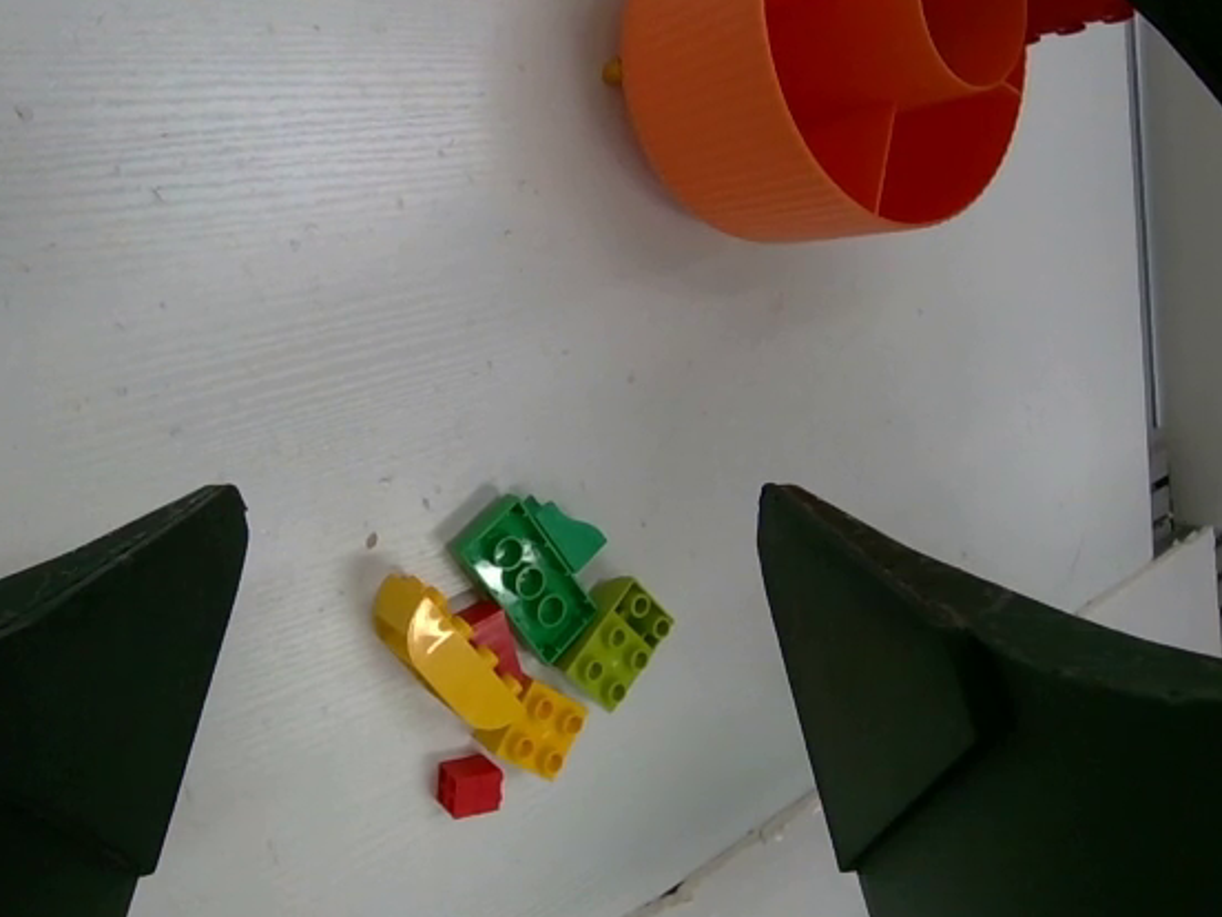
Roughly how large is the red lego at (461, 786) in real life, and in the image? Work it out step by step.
Real size ≈ 2.3 cm
Endpoints: (439, 786), (501, 786)
Size in pixels = 501 - 439 = 62 px
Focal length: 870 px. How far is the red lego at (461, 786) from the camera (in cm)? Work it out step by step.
Depth = focal length * real size / size in pixels = 870 * 2.3 / 62 = 32.3 cm
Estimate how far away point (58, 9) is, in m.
0.250
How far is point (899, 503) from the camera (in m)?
0.465
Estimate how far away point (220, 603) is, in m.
0.142
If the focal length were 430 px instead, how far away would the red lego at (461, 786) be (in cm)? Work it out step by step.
Depth = focal length * real size / size in pixels = 430 * 2.3 / 62 = 16.0 cm
